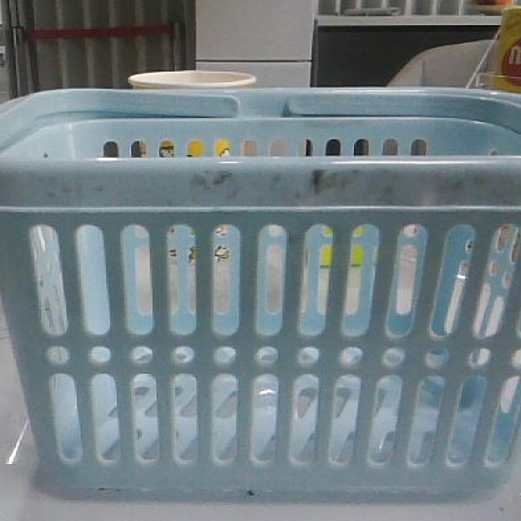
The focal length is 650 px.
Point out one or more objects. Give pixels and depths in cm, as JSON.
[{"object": "yellow popcorn paper cup", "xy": [190, 80], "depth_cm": 68.0}, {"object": "grey armchair", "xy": [455, 62], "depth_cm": 163.6}]
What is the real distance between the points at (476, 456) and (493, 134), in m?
0.203
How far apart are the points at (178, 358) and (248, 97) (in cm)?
22.7
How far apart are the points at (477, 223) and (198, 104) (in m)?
0.235
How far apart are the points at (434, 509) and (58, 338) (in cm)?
20.7
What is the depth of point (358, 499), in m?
0.343
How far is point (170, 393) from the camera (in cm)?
30.7
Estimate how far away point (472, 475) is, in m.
0.326
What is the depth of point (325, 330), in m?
0.288
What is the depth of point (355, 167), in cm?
23.8
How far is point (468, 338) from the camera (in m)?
0.291
